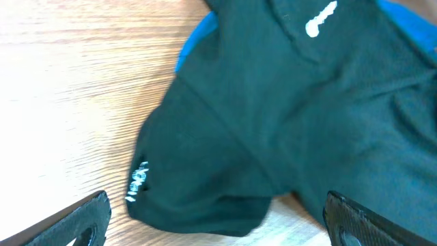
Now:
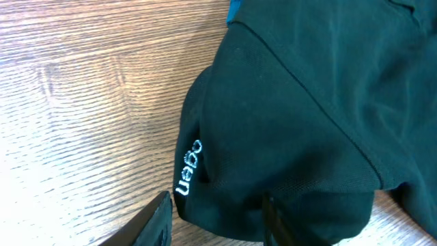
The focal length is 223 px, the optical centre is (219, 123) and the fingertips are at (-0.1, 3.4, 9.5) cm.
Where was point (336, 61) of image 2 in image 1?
[251, 104]
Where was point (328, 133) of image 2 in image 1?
[239, 156]
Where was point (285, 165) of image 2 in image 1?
[206, 179]
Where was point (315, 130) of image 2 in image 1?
[230, 155]
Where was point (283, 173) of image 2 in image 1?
[203, 184]
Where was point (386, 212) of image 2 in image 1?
[296, 215]
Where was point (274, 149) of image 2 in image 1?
[199, 169]
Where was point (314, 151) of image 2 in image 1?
[228, 169]
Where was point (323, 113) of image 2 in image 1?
[239, 143]
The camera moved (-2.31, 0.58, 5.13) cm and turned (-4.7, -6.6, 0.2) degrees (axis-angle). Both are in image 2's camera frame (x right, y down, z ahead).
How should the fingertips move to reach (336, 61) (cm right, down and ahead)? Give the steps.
Same point in image 1: (251, 104)
Lens distortion: small
With the camera's turn undone = (251, 104) rotated by (4.7, 6.6, -0.2) degrees = (278, 85)
Disparity in x = 278 - 336 = -58 px
Pixels from centre = 278 - 219 = 59 px
Depth = (focal length * move right - pixels from centre * move ahead) / disparity = (223 * (-2.31) - 59 * 5.13) / (-58) = (-515.13 - 302.67) / (-58) = -817.8 / (-58) = 14.1 cm
Right of the camera = (x - centre x) * depth / focal length = (336 - 219) * 14.1 / 223 = 7.4 cm
Down from the camera = (y - centre y) * depth / focal length = (61 - 123) * 14.1 / 223 = -3.9 cm
From the fingertips = (right, down, depth) - fingertips = (7.4, -3.9, 14.1) - (-0.1, 3.4, 9.5) = (7.5, -7.3, 4.6) cm
If I closed now, would that point be between the fingertips? no
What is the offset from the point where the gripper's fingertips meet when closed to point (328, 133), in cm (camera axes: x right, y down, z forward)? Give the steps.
Same point in image 1: (239, 156)
Lens distortion: small
With the camera's turn undone = (239, 156) rotated by (4.7, 6.6, -0.2) degrees = (265, 138)
Disparity in x = 265 - 328 = -63 px
Pixels from centre = 265 - 219 = 46 px
Depth = (focal length * move right - pixels from centre * move ahead) / disparity = (223 * (-2.31) - 46 * 5.13) / (-63) = (-515.13 - 235.98) / (-63) = -751.11 / (-63) = 11.9 cm
Right of the camera = (x - centre x) * depth / focal length = (328 - 219) * 11.9 / 223 = 5.8 cm
Down from the camera = (y - centre y) * depth / focal length = (133 - 123) * 11.9 / 223 = 0.5 cm
From the fingertips = (right, down, depth) - fingertips = (5.8, 0.5, 11.9) - (-0.1, 3.4, 9.5) = (5.9, -2.9, 2.4) cm
If I closed now, would that point be between the fingertips? no
